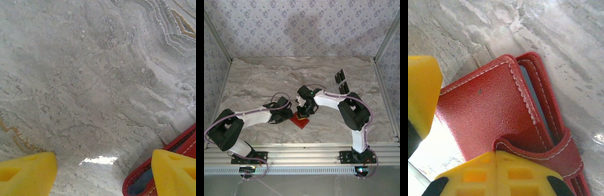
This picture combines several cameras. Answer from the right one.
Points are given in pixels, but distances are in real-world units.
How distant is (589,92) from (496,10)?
0.053 meters

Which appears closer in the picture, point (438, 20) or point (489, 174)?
point (489, 174)

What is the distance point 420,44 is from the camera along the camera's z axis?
0.100m

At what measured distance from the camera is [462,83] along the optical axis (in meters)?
0.084

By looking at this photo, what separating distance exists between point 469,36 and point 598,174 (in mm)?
96

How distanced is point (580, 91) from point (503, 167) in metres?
0.047

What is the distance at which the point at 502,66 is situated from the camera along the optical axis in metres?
0.070

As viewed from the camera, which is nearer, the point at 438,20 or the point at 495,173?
the point at 495,173

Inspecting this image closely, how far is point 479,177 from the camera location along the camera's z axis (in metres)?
0.070

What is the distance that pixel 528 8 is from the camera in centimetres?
6.5

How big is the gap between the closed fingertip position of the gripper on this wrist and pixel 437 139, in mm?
74

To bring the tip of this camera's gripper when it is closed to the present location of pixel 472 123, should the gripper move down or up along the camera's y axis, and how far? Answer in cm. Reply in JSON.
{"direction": "up", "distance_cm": 2.1}

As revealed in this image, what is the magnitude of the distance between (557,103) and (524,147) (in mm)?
28

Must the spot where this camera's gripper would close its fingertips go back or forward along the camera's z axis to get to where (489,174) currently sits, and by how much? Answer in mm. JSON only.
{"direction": "back", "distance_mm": 28}

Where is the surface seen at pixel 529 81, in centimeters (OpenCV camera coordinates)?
(1.1, -0.7, 7.3)

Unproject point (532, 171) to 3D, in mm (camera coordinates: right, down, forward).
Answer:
(11, 32, 68)

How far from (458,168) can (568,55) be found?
67 millimetres

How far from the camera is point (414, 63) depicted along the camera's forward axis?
0.067 m

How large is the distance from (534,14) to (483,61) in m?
0.034

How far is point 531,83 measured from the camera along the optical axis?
7.4 cm

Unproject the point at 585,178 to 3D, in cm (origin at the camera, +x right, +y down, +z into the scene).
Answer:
(4.2, 4.3, 8.7)

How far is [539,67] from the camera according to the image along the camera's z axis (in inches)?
2.79

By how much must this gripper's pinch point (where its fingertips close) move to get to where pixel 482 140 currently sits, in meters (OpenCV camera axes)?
(-0.009, -0.010, 0.001)

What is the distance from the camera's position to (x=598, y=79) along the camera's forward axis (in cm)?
6.5

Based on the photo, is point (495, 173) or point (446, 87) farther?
point (446, 87)
